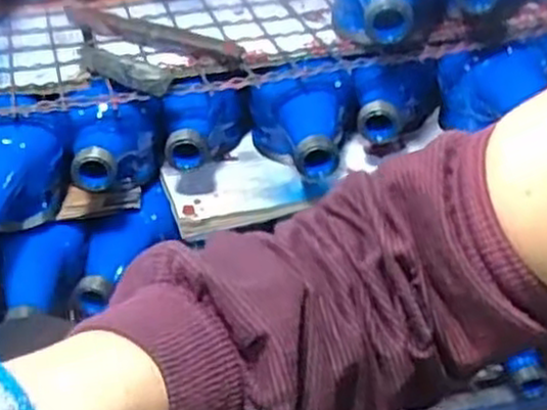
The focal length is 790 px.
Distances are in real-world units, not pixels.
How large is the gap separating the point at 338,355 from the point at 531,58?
15.61 inches

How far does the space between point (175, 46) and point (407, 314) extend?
0.345 m

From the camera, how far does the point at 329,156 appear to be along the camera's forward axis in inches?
22.21

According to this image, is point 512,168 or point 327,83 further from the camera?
point 327,83

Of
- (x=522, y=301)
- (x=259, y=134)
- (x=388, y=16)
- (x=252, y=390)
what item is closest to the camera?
(x=252, y=390)

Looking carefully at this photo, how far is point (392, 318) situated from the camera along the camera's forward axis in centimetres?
32.3

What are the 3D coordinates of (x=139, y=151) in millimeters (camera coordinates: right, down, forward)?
(-105, -41, 606)

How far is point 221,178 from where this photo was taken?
626 millimetres

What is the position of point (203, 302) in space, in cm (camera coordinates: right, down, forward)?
(-2.6, 3.5, 28.6)

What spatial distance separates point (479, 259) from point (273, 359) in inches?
3.50

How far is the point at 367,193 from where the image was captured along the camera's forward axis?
1.136 ft

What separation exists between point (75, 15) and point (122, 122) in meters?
0.142

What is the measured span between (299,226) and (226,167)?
0.304m

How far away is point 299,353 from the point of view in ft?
0.920

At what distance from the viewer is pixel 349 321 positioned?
12.31 inches

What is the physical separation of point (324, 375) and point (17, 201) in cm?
33.3

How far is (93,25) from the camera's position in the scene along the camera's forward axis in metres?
0.644

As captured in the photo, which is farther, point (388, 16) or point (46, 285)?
point (46, 285)

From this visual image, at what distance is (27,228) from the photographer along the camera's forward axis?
0.571m

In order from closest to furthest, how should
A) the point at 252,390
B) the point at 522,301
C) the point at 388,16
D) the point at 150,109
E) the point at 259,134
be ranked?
1. the point at 252,390
2. the point at 522,301
3. the point at 388,16
4. the point at 150,109
5. the point at 259,134

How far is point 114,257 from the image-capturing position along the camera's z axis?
625mm

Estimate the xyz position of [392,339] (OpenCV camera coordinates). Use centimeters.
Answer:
(4.5, 5.2, 32.2)

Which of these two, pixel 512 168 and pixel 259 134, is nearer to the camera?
pixel 512 168
